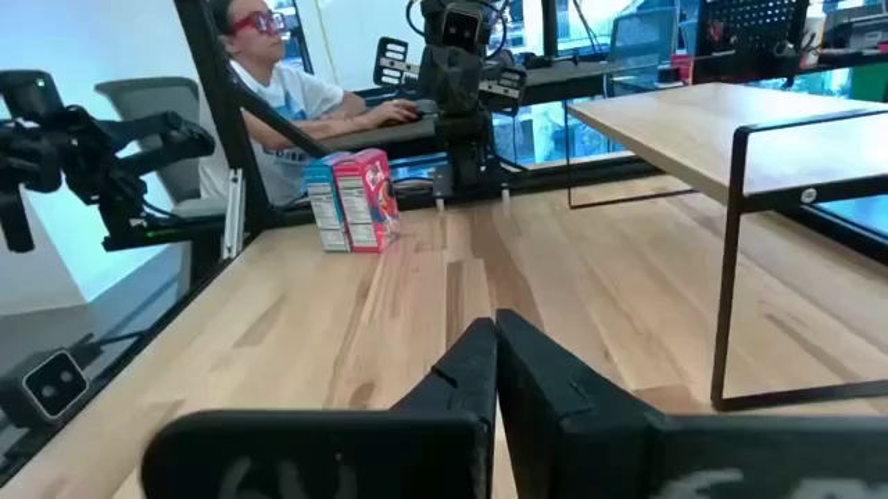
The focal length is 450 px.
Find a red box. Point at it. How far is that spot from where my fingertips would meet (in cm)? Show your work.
Where the fingertips would meet: pixel (496, 326), depth ≈ 10.9 cm
Red box: pixel (362, 173), depth ≈ 56.7 cm
Forward = object depth - fingertip depth = 56.7 - 10.9 = 45.8 cm
Right of the fingertips ≈ -12.5 cm
Down from the fingertips ≈ -11.4 cm
Distance = sqrt(forward^2 + right^2 + down^2) = sqrt(45.8^2 + (-12.5)^2 + (-11.4)^2) = 48.8 cm
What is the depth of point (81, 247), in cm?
243.7
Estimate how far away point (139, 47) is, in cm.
230.9
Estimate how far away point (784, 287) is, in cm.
40.0
